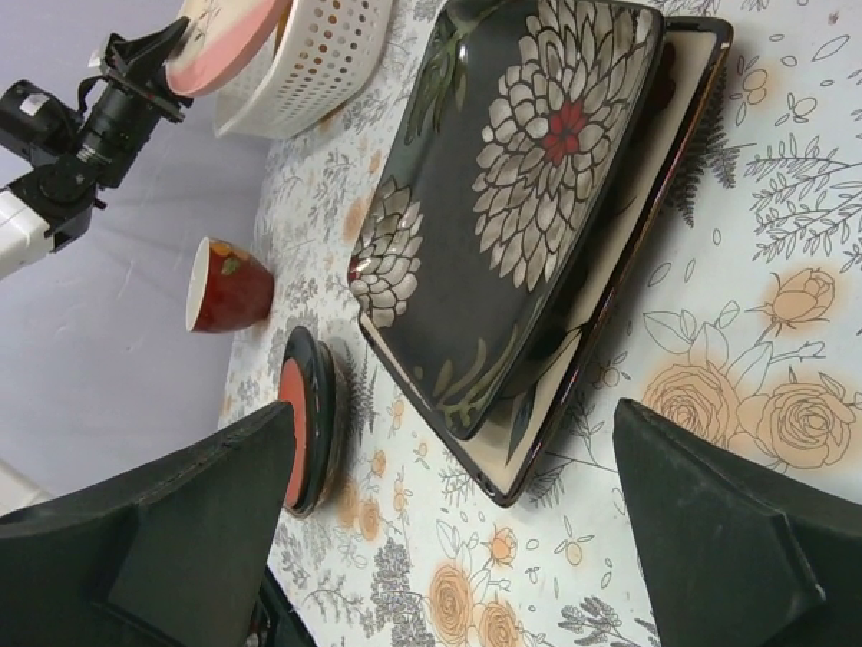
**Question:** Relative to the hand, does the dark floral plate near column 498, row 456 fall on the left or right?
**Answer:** right

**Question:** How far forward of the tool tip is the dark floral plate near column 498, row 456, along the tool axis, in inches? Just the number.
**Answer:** 1.8

